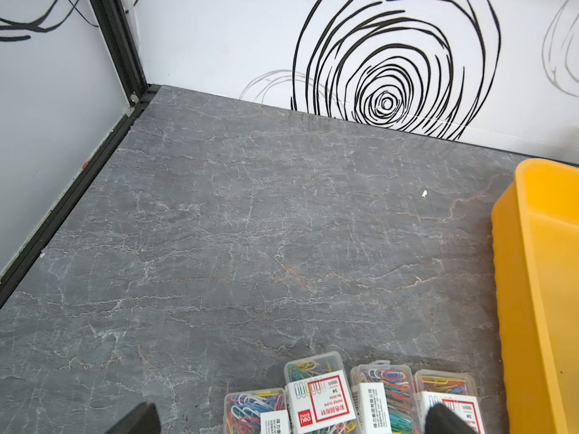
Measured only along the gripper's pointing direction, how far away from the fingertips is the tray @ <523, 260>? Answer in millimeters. 179 mm
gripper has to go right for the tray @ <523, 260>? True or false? true
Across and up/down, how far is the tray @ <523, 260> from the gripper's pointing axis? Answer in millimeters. right 226 mm; down 42 mm
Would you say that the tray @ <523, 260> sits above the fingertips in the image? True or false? true
